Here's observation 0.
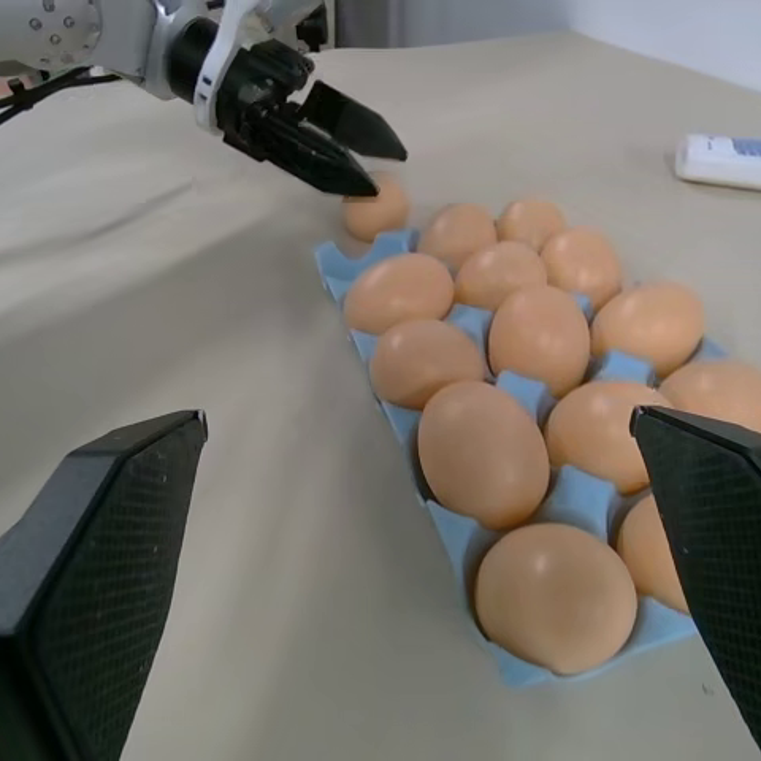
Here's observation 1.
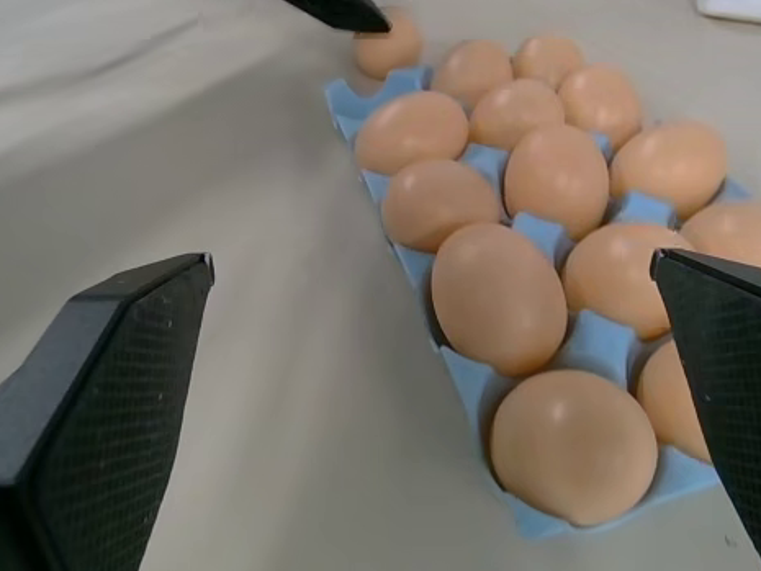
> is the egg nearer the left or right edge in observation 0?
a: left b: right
b: right
